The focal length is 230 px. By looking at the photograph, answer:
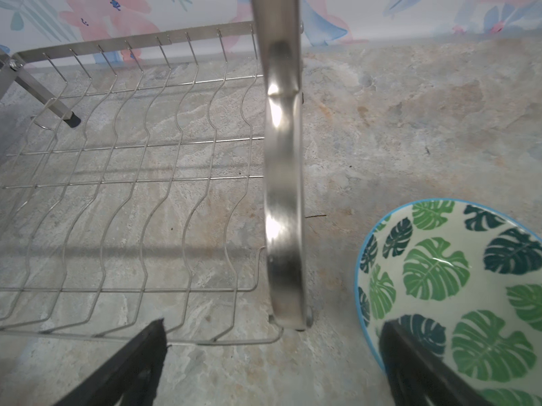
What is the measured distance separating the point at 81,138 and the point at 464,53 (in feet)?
1.650

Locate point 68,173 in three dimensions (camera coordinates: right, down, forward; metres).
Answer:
(-0.251, -0.035, 0.287)

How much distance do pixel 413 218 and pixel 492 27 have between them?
0.345 meters

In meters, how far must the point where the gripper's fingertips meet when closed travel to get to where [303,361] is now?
0.105

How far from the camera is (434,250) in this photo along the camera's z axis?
0.176 m

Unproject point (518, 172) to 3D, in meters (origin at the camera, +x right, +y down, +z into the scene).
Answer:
(0.231, -0.027, 0.209)

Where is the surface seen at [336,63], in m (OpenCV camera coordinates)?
(0.088, -0.174, 0.301)

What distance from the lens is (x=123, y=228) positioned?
244mm

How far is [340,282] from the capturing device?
19.2 centimetres

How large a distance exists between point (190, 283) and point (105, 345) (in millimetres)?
85

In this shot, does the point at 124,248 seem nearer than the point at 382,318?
No

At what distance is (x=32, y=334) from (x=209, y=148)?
23.4 cm

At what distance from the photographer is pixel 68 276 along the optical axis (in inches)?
9.06

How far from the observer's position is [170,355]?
0.188 metres

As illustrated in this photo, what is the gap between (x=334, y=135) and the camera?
0.254 m

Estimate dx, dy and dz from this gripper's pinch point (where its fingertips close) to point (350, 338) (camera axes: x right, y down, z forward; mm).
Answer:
(61, 48, 81)

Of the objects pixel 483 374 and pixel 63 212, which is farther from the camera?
pixel 63 212

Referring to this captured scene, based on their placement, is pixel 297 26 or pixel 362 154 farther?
pixel 362 154

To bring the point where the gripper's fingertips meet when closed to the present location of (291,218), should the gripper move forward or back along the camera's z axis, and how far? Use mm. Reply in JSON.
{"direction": "back", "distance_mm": 19}

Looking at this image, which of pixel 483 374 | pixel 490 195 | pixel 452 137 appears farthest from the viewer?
pixel 452 137

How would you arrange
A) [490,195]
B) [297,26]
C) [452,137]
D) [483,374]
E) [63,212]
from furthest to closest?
[63,212]
[452,137]
[490,195]
[483,374]
[297,26]

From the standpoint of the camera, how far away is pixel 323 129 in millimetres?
261

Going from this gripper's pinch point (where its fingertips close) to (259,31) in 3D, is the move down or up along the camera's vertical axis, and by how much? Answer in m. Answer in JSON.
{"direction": "up", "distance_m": 0.107}

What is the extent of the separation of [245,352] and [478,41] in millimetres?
427

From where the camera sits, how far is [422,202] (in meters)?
0.154

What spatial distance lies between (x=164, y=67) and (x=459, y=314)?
0.442m

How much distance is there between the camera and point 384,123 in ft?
0.827
